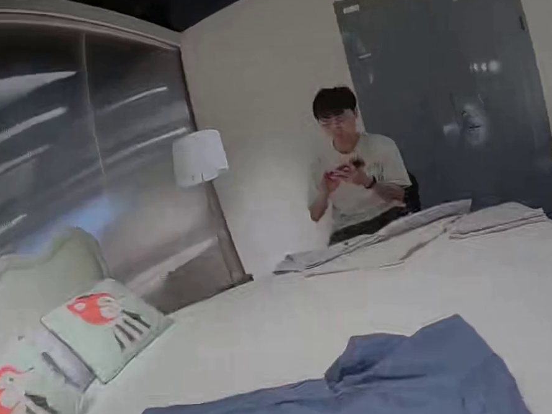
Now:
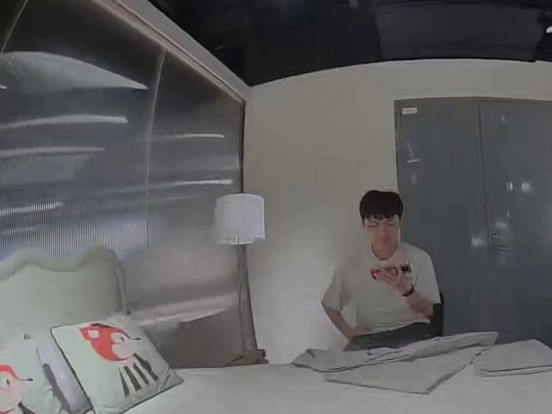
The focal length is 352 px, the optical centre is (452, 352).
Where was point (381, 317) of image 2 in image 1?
[354, 207]
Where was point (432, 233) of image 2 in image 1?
[397, 126]
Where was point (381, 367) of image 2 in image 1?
[358, 252]
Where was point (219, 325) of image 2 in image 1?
[204, 264]
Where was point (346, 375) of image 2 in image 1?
[324, 267]
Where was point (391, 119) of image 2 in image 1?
[334, 21]
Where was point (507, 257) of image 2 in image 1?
[480, 134]
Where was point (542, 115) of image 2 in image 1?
out of view
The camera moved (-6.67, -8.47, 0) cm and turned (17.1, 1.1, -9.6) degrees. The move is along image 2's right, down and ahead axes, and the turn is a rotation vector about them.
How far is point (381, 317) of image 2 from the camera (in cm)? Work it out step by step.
Match in image 1: (354, 207)
Lens distortion: too large to triangulate
Estimated depth ≈ 165.5 cm
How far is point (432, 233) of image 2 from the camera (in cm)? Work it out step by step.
Match in image 1: (397, 126)
Lens distortion: too large to triangulate
Estimated depth ≈ 275.7 cm
